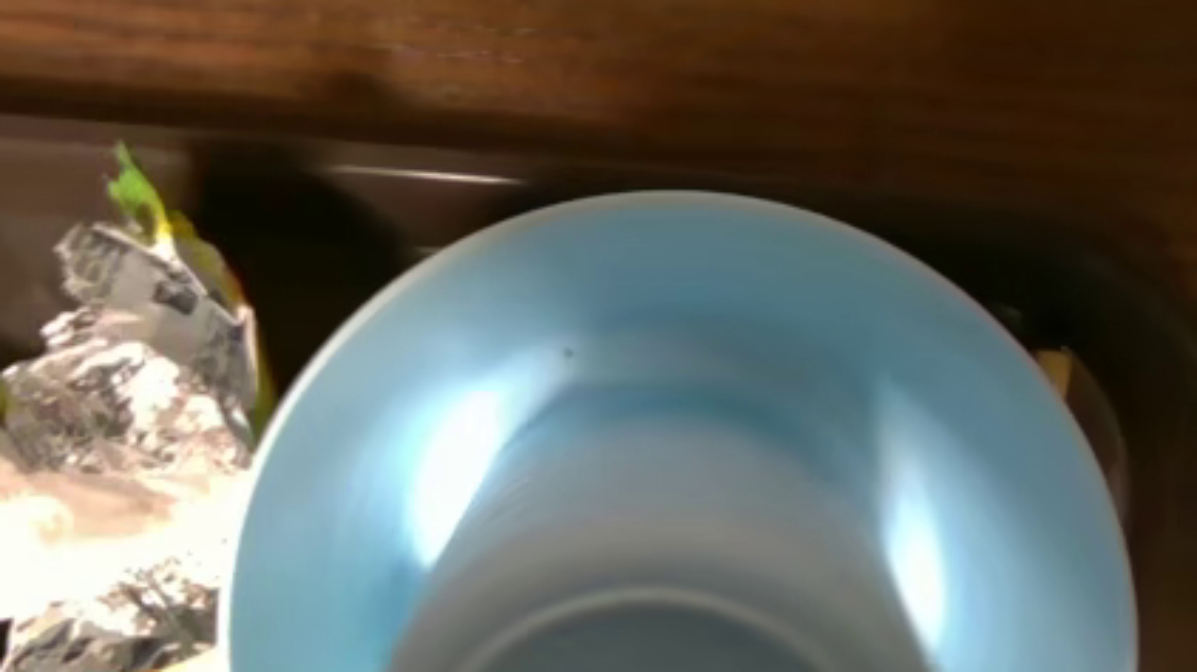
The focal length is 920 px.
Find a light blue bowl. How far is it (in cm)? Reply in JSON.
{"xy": [710, 310], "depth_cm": 12.2}
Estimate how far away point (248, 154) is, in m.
0.168
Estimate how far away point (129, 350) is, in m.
0.157
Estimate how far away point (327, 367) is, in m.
0.120
